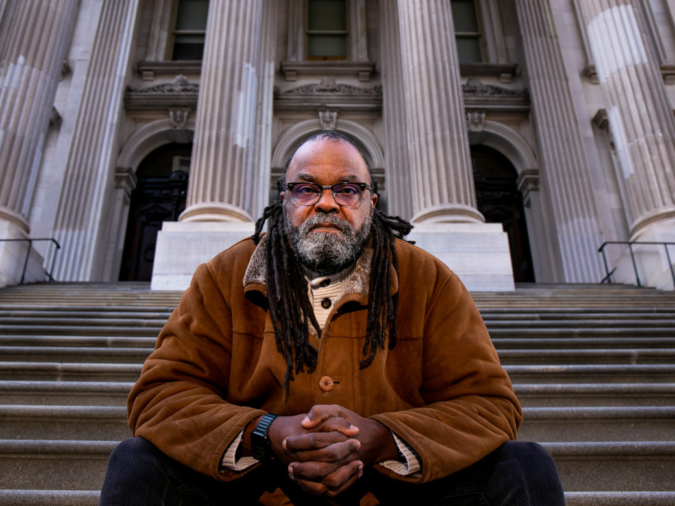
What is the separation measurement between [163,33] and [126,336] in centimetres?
1178

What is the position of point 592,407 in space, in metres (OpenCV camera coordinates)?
(1.64, 0.99, 3.51)

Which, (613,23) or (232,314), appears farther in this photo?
(613,23)

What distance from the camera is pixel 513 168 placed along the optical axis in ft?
45.2

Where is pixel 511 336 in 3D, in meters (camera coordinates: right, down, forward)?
(1.62, 0.77, 5.04)

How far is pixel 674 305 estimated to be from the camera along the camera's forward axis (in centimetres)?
641

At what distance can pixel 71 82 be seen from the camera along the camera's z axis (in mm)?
12869

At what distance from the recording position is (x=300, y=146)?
2165mm

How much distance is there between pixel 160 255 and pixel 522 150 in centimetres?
938

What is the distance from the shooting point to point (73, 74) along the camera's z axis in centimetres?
1298

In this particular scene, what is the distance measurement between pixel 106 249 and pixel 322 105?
613 cm

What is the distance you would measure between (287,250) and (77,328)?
395 centimetres

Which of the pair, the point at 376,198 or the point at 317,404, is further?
the point at 376,198

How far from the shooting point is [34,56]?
9.39 m

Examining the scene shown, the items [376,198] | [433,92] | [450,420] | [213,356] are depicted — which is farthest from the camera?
[433,92]

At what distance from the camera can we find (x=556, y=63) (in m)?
13.2

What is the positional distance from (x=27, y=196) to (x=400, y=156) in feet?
24.8

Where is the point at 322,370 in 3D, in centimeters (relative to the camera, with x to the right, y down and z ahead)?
(-5, 39, 179)

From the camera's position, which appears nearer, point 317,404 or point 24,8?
point 317,404

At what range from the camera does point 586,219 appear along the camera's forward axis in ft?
38.2

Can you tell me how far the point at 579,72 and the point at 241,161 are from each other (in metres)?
9.49

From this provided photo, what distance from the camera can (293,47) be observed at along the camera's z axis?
14.3 meters

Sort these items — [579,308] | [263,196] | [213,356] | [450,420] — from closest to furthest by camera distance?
[450,420]
[213,356]
[579,308]
[263,196]
